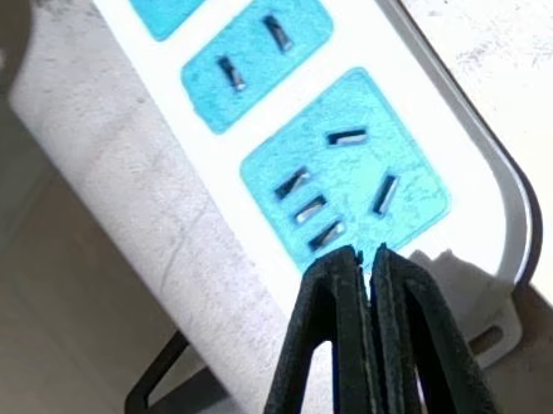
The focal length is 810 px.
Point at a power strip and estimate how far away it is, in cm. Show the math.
Pixel: (344, 152)
Endpoints: (183, 145), (403, 10)
Span in the image = √((403 - 183)² + (145 - 10)²) = 258 px
Real span ≈ 5.6 cm
Distance = focal length × real span / span in the image = 810 × 5.6 / 258 = 17.6 cm
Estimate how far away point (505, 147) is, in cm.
16.9
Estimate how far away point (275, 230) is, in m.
0.177
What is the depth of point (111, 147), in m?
0.213
